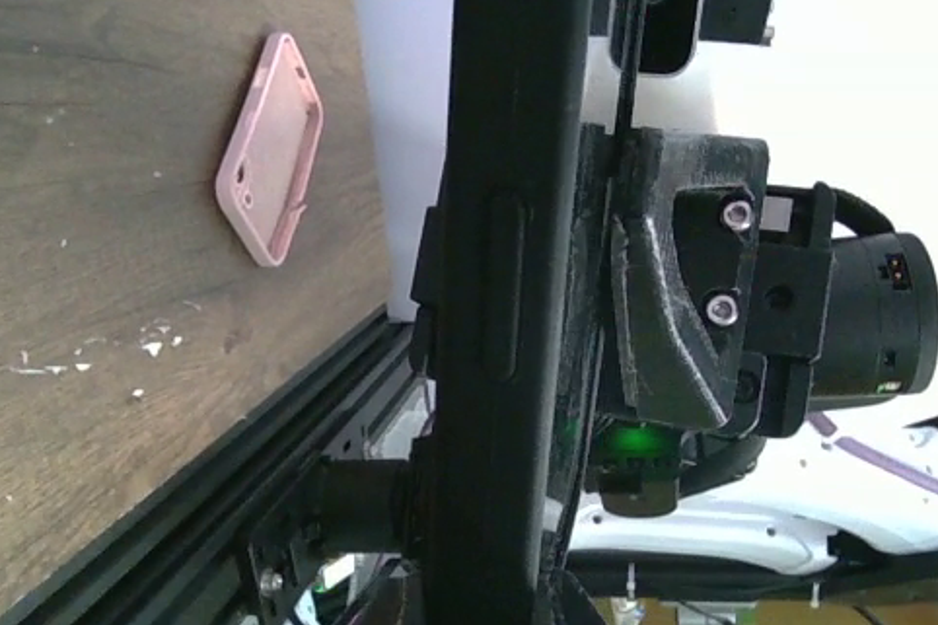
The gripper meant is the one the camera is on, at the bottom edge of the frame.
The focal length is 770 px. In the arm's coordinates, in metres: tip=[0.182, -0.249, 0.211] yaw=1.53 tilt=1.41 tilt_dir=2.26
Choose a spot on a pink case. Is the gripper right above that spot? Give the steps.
Pink case: at (265, 166)
Spot straight below the gripper: left of the image
Error right in the image ≈ 0.292 m
Error up in the image ≈ 0.247 m
Image right, in the arm's axes = (cos(yaw), sin(yaw)) = (cos(1.53), sin(1.53)) = (0.041, 0.999)
Image up, in the arm's axes = (-sin(yaw), cos(yaw)) = (-0.999, 0.041)
Move = error right * image right + error up * image up = 0.292 * (0.041, 0.999) + 0.247 * (-0.999, 0.041) = (-0.235, 0.302) m
New position = tip + move = (0.182, -0.249) + (-0.235, 0.302) = (-0.053, 0.053) m
Distance to move = sqrt((-0.235)^2 + 0.302^2) = 0.383 m
Lined up (within 0.02 m)? 0.383 >= 0.02, so no
